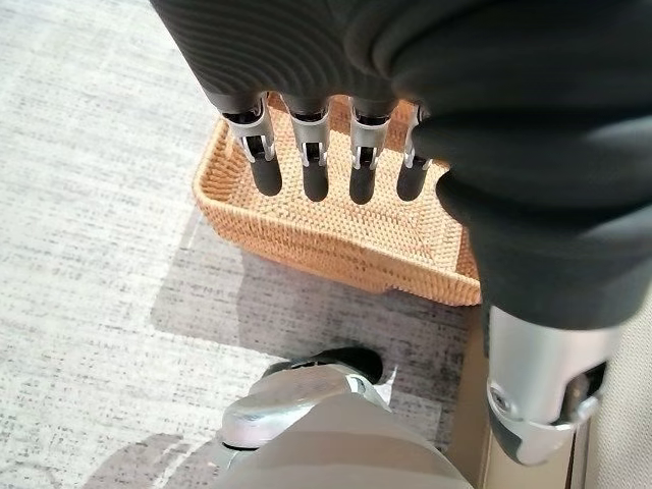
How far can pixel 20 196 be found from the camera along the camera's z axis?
1.595ft

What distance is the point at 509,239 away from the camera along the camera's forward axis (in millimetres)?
59

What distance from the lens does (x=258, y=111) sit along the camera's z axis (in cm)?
11.2

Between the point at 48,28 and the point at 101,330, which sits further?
the point at 48,28

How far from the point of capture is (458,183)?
0.215 ft

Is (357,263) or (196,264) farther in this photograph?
(196,264)

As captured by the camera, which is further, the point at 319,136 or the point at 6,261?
the point at 6,261

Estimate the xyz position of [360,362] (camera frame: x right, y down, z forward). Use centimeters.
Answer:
(4.2, 15.6, 50.0)

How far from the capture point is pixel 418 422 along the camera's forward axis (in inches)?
20.19

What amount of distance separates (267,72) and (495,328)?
8.3cm

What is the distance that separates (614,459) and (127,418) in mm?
550

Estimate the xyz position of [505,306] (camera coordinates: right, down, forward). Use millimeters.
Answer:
(38, 9, 70)

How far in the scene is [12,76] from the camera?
53.0 centimetres

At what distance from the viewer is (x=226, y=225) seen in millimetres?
355

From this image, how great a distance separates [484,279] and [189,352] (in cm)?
48.0

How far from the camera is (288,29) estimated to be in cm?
6.5

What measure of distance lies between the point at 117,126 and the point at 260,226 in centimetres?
39.2
